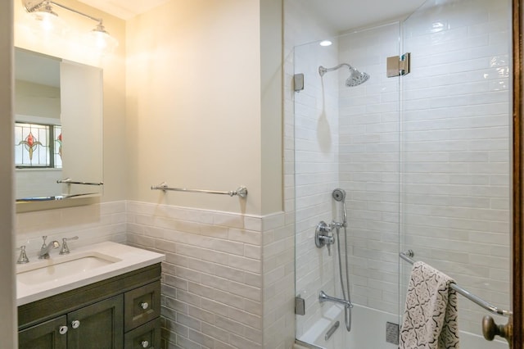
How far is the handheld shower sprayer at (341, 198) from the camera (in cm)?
228.1
